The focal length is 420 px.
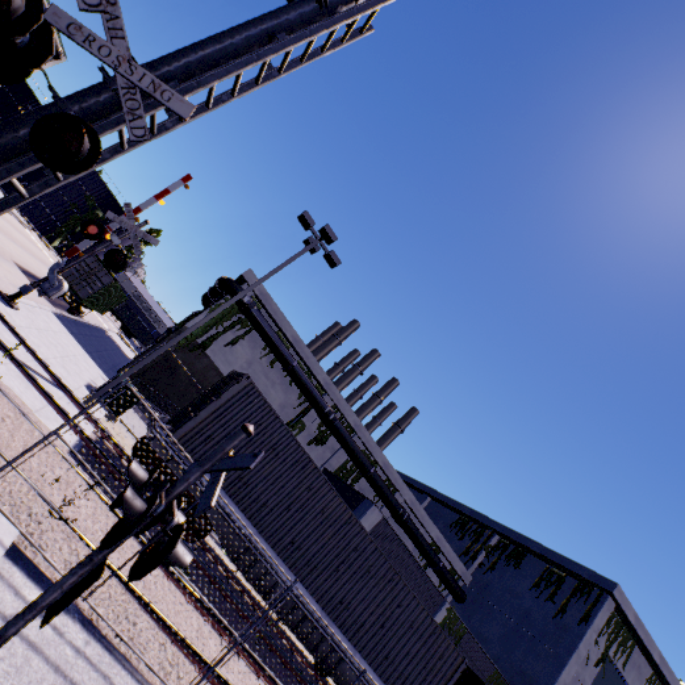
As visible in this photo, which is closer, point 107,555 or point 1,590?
point 107,555

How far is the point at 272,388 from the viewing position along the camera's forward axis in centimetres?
3042

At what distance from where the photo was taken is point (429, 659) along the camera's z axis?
14.3 m

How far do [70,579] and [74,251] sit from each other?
14.5 m

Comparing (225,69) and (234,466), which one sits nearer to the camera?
(234,466)

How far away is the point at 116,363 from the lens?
29178 mm

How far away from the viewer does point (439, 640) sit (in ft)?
47.5

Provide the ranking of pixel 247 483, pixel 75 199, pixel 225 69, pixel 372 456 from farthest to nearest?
pixel 75 199, pixel 372 456, pixel 247 483, pixel 225 69

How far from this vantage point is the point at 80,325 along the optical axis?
87.0 feet

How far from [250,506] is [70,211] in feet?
228

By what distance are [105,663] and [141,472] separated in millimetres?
4082

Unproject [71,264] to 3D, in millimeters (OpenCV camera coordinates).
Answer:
(-9360, -2704, 14250)

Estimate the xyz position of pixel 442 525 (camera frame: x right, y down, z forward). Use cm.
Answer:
(990, 1812, 4330)

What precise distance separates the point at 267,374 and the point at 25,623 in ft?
91.0

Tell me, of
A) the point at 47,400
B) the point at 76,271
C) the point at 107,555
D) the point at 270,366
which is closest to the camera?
the point at 107,555

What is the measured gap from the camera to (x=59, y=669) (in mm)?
4790

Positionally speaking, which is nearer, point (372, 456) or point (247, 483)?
point (247, 483)

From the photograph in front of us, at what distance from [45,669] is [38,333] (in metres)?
12.8

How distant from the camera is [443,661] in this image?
14534mm

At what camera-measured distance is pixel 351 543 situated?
1322cm

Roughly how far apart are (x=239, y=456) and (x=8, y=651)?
12.1 ft

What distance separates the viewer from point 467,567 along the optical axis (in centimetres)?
3704

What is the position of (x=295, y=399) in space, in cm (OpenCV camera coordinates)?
(-353, 406, 3110)
